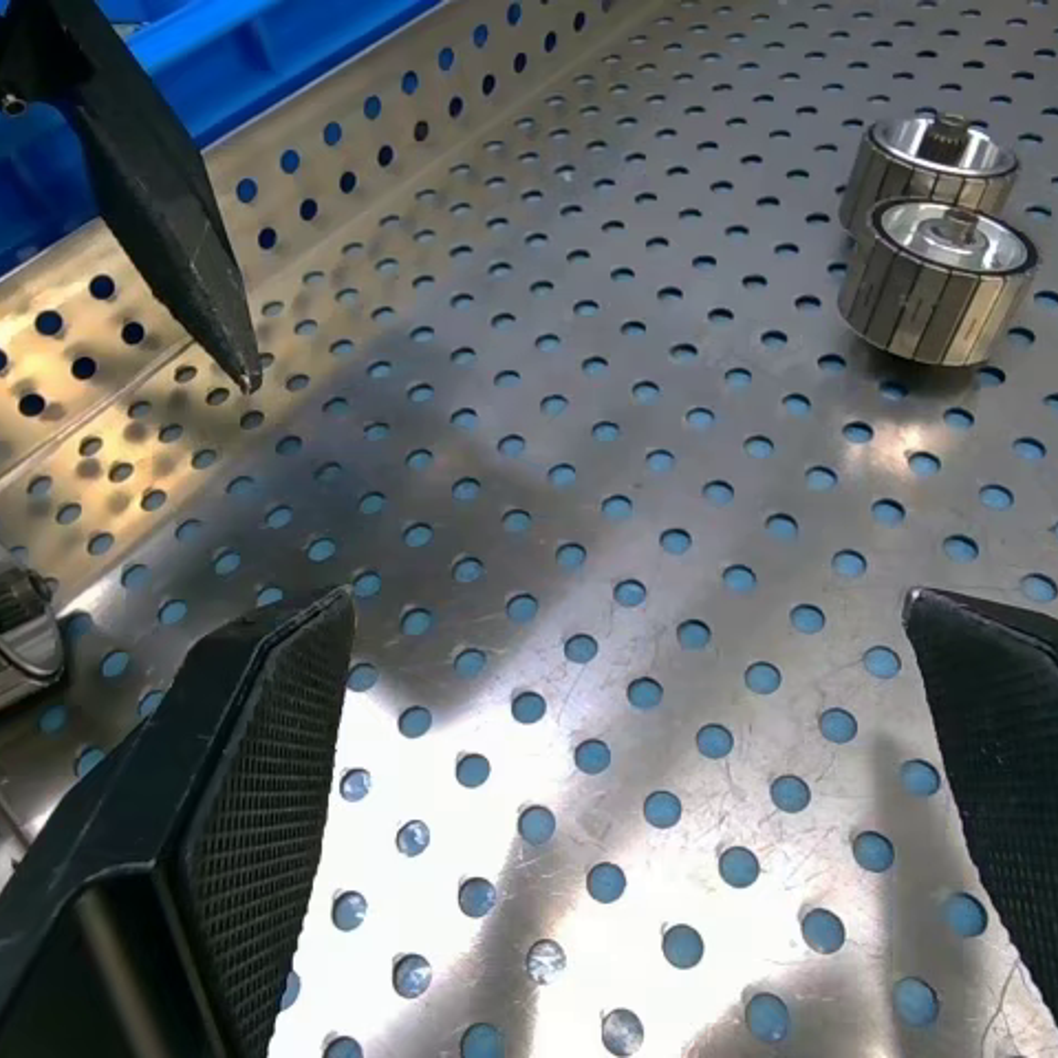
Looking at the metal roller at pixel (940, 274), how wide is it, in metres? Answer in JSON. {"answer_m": 0.033}
